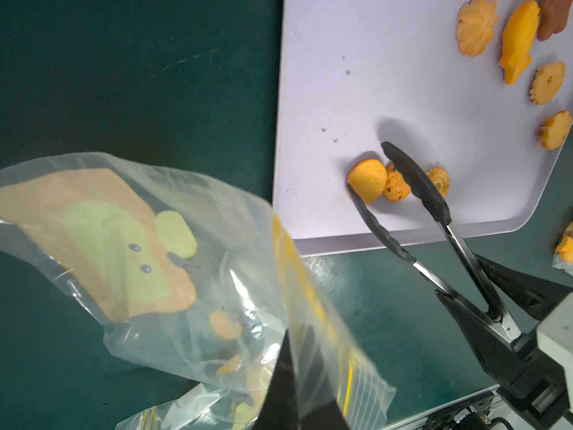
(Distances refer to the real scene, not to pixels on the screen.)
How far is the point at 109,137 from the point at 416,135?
10.01 inches

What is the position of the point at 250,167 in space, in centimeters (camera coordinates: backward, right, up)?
(-19.6, -2.8, 3.6)

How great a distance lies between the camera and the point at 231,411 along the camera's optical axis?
27.4 cm

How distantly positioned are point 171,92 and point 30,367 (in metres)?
0.231

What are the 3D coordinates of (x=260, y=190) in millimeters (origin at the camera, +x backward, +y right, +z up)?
(-205, -22, 20)

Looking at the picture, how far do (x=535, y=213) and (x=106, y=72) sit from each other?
0.531 meters

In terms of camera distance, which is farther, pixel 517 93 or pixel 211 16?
pixel 517 93

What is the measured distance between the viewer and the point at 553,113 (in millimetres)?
276

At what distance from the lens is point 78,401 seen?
0.228m

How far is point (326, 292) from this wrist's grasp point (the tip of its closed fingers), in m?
0.182

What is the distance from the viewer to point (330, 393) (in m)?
0.065

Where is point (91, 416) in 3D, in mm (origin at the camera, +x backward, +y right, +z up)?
(-238, -180, -175)

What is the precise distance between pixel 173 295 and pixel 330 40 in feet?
0.753

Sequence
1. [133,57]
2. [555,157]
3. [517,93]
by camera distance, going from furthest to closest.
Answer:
[555,157]
[517,93]
[133,57]

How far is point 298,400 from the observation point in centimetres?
6.4

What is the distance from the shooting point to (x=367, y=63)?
0.190 metres

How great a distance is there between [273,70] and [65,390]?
30.2 cm

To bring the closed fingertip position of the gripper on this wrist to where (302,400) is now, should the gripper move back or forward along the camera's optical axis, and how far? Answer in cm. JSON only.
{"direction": "back", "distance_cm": 3.3}

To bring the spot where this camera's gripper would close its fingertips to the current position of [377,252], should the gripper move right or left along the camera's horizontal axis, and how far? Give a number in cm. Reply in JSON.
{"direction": "right", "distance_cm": 9.9}

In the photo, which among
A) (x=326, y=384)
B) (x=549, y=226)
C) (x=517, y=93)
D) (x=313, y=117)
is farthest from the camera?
(x=549, y=226)

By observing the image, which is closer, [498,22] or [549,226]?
[498,22]

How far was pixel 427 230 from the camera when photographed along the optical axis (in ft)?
0.924

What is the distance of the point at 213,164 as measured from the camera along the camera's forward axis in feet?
0.614

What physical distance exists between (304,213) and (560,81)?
321 mm

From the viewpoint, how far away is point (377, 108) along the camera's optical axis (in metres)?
0.207

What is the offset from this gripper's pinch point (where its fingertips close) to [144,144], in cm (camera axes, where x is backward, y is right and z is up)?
(-7.2, -10.2, 9.3)

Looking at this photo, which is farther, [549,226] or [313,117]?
[549,226]
